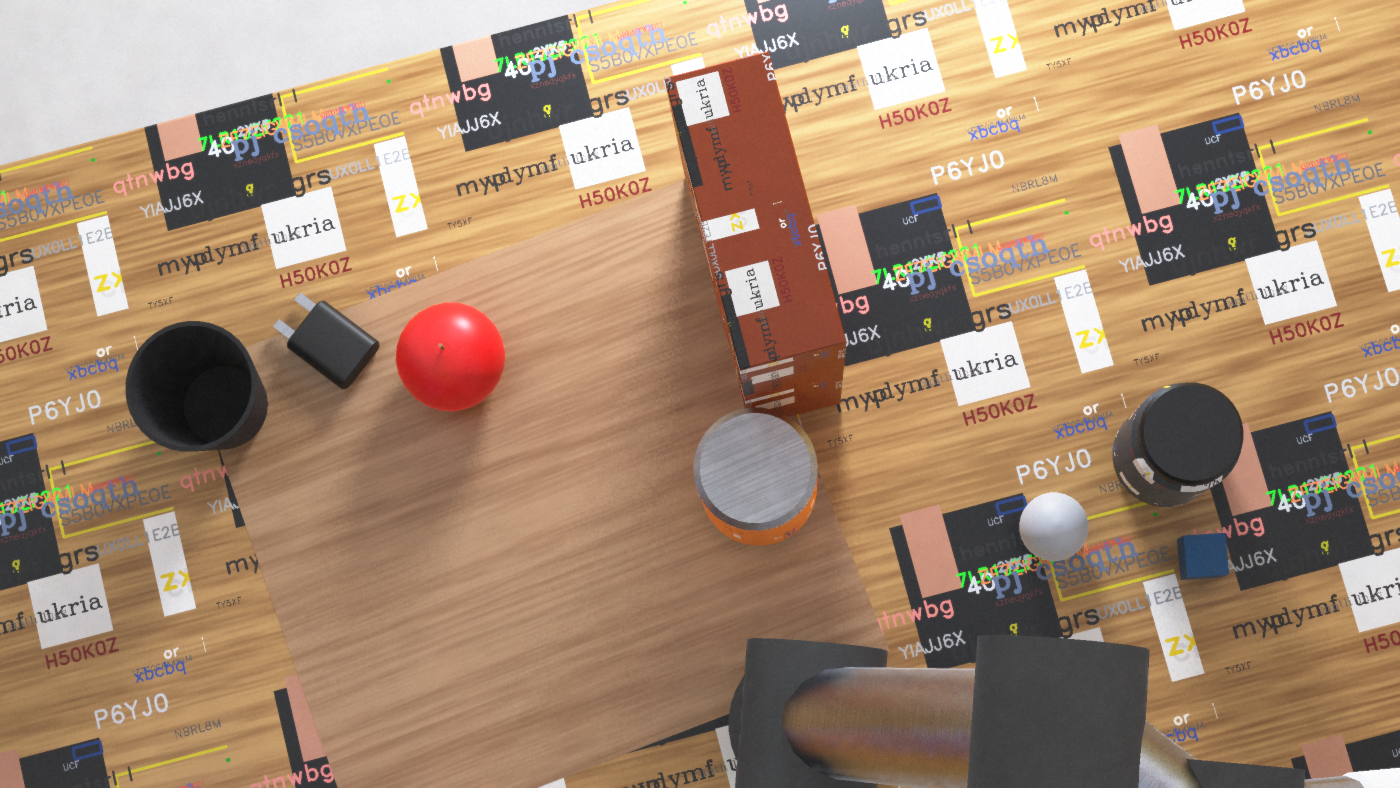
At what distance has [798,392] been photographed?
140.7cm

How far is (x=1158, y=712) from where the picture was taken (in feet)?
4.786

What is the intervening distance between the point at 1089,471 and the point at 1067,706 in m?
0.485

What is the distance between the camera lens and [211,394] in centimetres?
151.2

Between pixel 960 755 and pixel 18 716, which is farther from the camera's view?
pixel 18 716

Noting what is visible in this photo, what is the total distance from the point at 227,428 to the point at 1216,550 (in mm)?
634

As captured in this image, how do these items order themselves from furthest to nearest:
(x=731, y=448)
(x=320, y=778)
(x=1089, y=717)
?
(x=320, y=778) → (x=731, y=448) → (x=1089, y=717)

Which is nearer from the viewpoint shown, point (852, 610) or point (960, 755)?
point (960, 755)

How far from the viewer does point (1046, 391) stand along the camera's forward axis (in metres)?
1.492

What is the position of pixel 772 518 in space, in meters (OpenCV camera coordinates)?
(0.043, 0.074, 1.377)

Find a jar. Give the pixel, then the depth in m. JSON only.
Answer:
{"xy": [1178, 444], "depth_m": 1.370}

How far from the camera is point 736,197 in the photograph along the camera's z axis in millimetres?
1288

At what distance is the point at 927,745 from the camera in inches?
43.35

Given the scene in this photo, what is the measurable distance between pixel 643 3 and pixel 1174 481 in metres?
0.476

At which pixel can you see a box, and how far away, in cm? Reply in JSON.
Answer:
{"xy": [758, 235], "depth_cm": 128.4}

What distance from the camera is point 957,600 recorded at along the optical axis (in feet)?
4.839

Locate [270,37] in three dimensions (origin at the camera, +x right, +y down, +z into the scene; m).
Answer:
(-0.414, -0.344, 2.245)

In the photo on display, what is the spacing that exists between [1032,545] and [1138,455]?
0.323 feet

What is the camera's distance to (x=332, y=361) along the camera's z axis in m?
1.500
